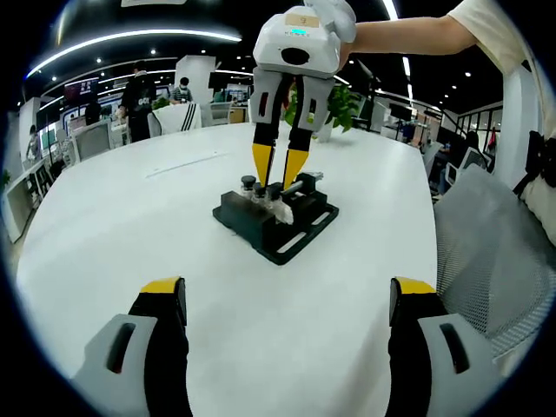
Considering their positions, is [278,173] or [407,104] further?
[407,104]

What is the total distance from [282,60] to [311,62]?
0.95 inches

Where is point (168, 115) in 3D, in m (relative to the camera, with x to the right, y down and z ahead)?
(-0.683, -0.514, 0.842)

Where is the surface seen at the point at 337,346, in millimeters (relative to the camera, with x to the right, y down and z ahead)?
(44, 119, 113)

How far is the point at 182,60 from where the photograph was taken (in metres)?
3.48

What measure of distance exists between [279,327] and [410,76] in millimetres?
6291

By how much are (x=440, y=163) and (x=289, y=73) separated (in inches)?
119.58

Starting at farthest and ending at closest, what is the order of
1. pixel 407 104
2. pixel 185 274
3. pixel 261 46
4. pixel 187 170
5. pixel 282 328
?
pixel 407 104 → pixel 187 170 → pixel 185 274 → pixel 282 328 → pixel 261 46

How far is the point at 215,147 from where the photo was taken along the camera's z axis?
599 mm

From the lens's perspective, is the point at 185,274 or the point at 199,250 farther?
the point at 199,250

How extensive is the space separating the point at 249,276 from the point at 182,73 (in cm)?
589.7

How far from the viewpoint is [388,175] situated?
506 millimetres

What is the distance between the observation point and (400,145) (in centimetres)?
128.0

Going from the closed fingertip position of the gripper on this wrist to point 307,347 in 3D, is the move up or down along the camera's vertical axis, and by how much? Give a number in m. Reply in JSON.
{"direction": "down", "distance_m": 0.058}

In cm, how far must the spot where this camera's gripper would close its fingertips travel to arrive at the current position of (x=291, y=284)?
6.0

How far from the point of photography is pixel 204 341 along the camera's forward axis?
4.16 inches

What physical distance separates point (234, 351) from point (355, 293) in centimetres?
12.7

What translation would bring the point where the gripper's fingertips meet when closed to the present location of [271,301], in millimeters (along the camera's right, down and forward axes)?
(-15, 33, 35)

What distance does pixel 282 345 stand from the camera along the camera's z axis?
11.4 centimetres

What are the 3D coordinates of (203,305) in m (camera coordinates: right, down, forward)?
(-0.073, 0.094, 0.136)

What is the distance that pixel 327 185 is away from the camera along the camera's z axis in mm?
385

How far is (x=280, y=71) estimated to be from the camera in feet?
0.49

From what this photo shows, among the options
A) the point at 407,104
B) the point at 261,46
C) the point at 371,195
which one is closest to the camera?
the point at 261,46

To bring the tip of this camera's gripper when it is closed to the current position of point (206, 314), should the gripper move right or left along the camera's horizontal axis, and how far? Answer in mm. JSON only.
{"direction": "left", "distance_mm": 72}

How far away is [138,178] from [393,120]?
646.3 centimetres

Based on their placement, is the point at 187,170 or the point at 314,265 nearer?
the point at 314,265

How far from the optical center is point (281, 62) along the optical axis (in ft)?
0.41
